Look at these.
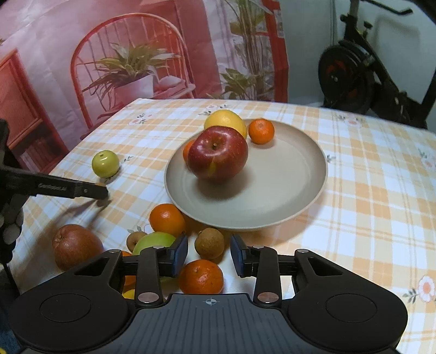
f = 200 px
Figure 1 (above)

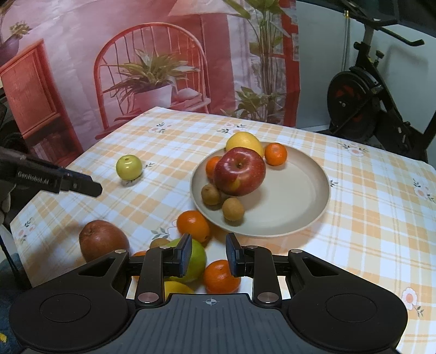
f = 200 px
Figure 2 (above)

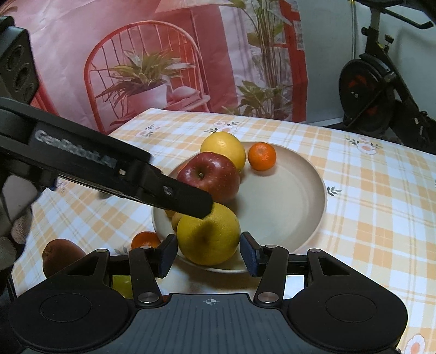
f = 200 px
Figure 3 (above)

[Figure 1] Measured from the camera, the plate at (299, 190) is 21.5 centimeters away.
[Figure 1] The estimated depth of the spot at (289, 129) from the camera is 26.8 centimeters.
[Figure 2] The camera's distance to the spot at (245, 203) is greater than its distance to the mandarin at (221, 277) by 9.6 centimeters.
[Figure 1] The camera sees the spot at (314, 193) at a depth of 18.7 centimeters.
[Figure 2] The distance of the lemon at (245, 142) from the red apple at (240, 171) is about 7.6 centimeters.
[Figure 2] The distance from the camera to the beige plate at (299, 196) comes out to 26.7 centimeters.
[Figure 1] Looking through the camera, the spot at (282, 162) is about 25.0 centimeters away.
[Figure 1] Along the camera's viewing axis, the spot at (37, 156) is 54.1 centimeters out.
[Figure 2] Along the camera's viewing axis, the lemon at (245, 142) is 29.5 centimeters out.
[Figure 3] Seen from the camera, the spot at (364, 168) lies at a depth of 23.2 centimeters.
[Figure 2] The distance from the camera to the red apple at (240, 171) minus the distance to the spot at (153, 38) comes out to -28.4 centimeters.
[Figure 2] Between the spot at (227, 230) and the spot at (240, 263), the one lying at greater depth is the spot at (227, 230).
